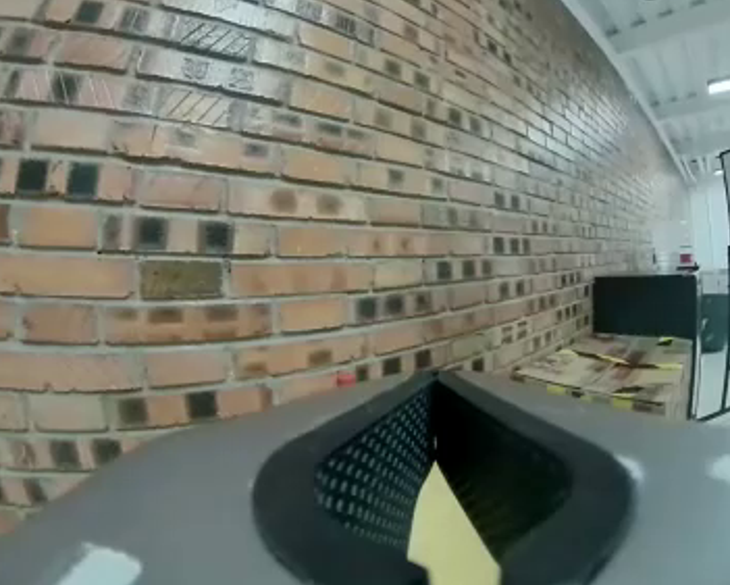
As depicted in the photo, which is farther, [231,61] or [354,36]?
[354,36]

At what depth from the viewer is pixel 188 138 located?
38.0 centimetres

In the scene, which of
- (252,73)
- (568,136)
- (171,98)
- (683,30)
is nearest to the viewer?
(171,98)

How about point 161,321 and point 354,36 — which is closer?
point 161,321

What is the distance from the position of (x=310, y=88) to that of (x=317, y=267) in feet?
0.951

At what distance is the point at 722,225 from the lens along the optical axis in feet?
8.182

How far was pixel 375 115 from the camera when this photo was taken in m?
0.511

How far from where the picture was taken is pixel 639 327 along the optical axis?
86.6 cm

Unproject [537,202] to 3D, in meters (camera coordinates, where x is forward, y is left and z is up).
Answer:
(0.794, -0.498, 0.250)

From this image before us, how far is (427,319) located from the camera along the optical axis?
614 mm

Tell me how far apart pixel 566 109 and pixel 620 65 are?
1.419 m

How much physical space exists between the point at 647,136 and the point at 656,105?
4.385ft

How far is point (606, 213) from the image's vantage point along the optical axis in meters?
1.104

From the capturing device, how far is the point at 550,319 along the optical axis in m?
0.863

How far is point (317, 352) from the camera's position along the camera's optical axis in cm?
51.0

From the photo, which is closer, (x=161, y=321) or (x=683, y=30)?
(x=161, y=321)

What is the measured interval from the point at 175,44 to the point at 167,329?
1.264 feet

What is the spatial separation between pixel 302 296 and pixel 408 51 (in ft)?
1.738

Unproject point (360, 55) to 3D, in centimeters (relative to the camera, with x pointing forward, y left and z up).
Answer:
(47.8, 2.7, 42.7)

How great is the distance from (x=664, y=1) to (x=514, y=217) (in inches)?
93.36

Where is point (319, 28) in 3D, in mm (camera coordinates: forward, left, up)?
(434, 103, 446)

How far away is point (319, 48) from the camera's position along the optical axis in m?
0.441

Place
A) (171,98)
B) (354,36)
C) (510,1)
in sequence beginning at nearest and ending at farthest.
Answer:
(171,98) < (354,36) < (510,1)
